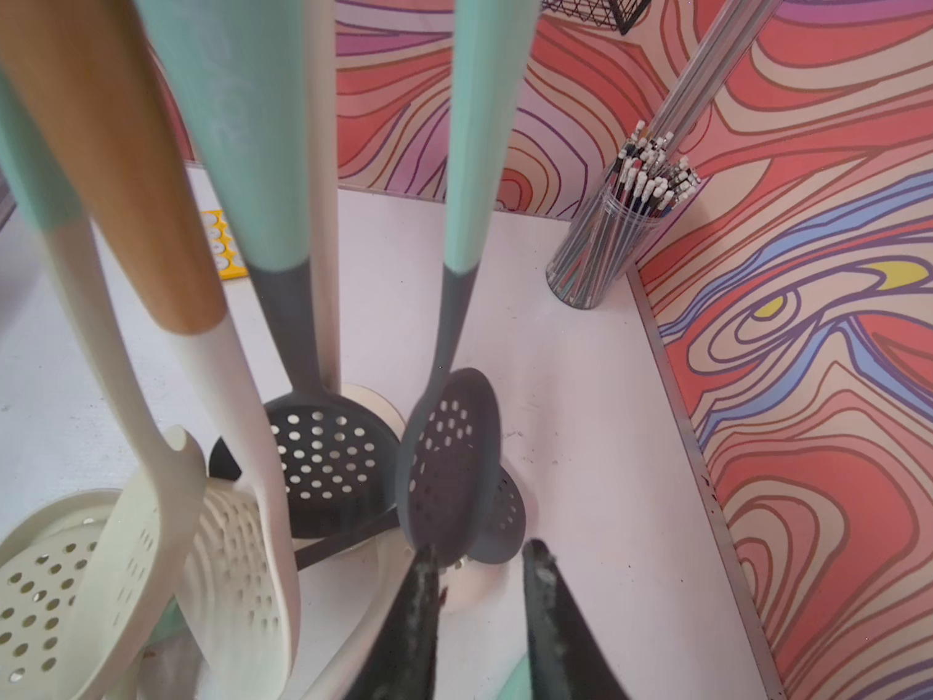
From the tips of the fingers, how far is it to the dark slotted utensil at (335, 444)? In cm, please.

Roughly 16.6 cm

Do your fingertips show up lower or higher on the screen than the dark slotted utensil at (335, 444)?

Lower

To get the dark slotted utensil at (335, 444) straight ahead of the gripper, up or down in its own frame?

Down

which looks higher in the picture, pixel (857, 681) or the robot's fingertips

The robot's fingertips

